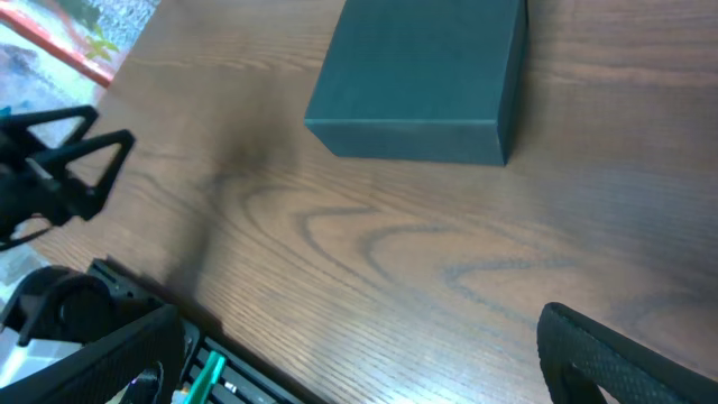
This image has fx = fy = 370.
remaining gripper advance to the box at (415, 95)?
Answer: ~28.0 centimeters.
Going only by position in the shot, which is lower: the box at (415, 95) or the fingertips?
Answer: The fingertips.
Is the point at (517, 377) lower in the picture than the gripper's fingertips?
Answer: Yes.
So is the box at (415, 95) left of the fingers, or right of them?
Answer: Right.
